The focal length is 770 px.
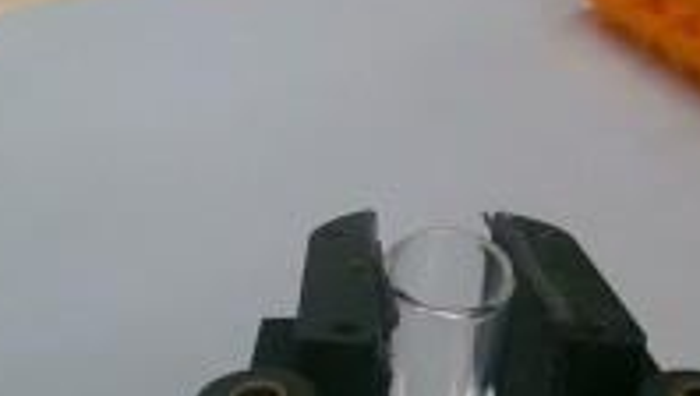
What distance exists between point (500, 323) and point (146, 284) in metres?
0.183

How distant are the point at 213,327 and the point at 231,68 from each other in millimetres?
147

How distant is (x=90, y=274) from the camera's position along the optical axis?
0.253 metres

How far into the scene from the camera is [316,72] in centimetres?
35.6

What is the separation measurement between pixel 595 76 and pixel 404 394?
0.324 m

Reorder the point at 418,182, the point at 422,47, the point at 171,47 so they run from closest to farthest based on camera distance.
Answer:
the point at 418,182
the point at 171,47
the point at 422,47

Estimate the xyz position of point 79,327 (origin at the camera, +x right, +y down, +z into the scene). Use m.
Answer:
(-0.084, 0.040, 0.237)

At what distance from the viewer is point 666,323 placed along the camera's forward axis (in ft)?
0.874

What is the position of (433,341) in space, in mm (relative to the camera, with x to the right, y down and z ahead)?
(10, 17, 88)

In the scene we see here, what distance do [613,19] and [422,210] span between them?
0.184 metres

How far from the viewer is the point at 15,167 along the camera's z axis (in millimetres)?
286

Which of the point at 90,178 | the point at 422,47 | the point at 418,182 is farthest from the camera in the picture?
the point at 422,47

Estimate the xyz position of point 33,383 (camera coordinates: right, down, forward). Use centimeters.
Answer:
(-9.2, 5.4, 22.0)

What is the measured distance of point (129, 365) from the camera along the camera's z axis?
0.228m

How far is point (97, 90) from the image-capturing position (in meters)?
0.328

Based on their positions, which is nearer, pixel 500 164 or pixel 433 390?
pixel 433 390

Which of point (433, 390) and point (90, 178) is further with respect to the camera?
point (90, 178)

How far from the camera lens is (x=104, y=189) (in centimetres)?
28.4

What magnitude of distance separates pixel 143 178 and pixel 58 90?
6.7 centimetres

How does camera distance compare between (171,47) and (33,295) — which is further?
(171,47)

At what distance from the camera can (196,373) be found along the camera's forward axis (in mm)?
229

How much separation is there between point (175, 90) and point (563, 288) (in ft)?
0.896

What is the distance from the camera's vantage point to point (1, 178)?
0.923 feet
